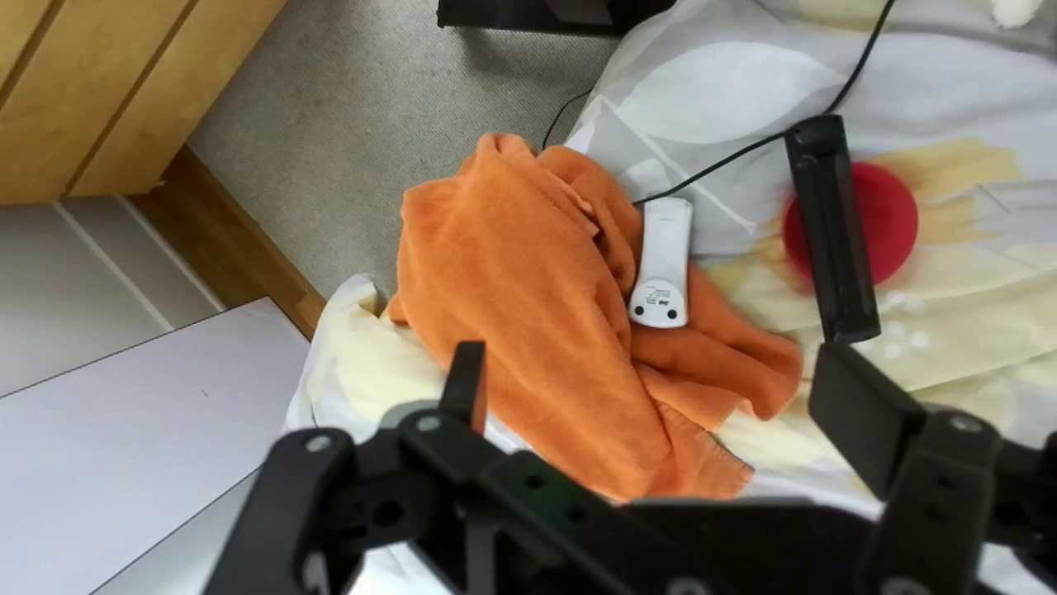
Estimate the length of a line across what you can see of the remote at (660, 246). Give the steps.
Actual span ≈ 13.2 cm
Endpoints: (657, 327), (663, 197)
Apparent span = sqrt((663 - 657)^2 + (327 - 197)^2) = 130 px
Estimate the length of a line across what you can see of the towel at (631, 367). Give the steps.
Actual span ≈ 52.5 cm
Endpoints: (428, 181), (751, 476)
Apparent span = sqrt((751 - 428)^2 + (476 - 181)^2) = 437 px
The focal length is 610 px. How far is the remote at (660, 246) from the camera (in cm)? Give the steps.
Distance = focal length * actual span / apparent span = 610 * 13.2 / 130 = 61.9 cm
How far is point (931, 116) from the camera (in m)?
0.552
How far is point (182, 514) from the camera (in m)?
1.079
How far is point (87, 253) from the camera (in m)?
1.331
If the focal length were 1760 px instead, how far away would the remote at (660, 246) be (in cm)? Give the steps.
Distance = focal length * actual span / apparent span = 1760 * 13.2 / 130 = 178.7 cm
